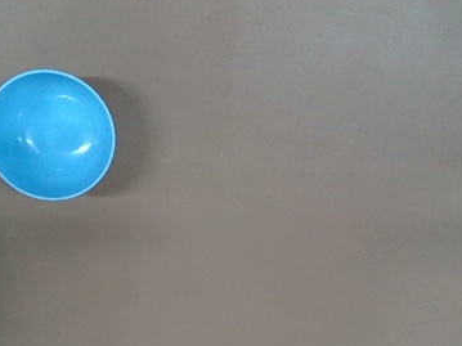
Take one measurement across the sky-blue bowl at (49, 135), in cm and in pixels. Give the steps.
Physical span: about 13.4 cm
Edge pixels: (49, 70), (49, 200)
Span in the image = 200 - 70 = 130 px
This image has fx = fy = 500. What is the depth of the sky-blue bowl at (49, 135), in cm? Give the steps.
Depth = focal length * physical span / span in the image = 500 * 13.4 / 130 = 51.5 cm
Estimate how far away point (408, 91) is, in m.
0.56
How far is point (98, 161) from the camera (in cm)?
53.4
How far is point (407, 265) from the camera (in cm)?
60.7
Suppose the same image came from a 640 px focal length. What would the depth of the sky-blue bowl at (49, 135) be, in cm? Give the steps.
Depth = focal length * physical span / span in the image = 640 * 13.4 / 130 = 66.0 cm
